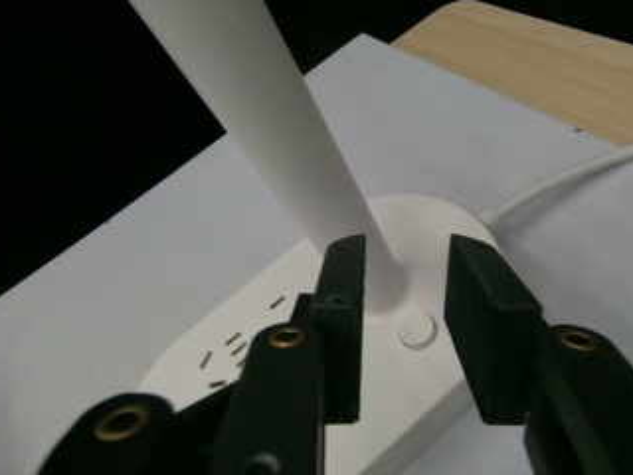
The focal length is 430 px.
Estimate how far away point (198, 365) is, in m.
0.187
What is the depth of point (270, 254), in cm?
25.3
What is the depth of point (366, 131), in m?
0.287
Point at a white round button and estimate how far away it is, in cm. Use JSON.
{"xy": [416, 329], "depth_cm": 16.3}
